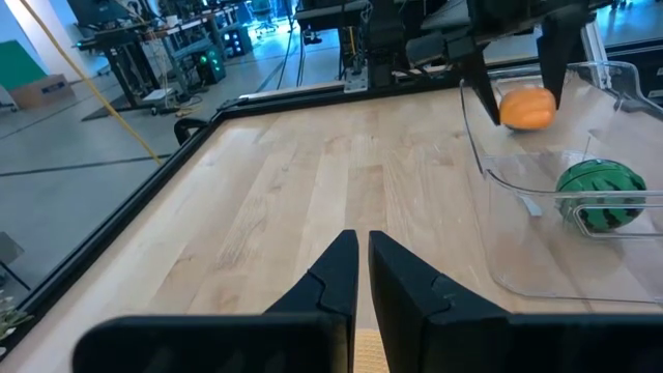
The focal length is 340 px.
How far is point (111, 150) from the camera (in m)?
3.068
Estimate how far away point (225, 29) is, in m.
4.593
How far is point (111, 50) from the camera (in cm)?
349.7
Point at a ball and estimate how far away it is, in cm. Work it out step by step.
Location: (528, 108)
Edges: (527, 87), (527, 130)
Size in pixels = 130 - 87 = 43 px
Real size ≈ 3.8 cm
Distance from the camera = focal length · real size / size in pixels = 340 · 3.8 / 43 = 30.0 cm
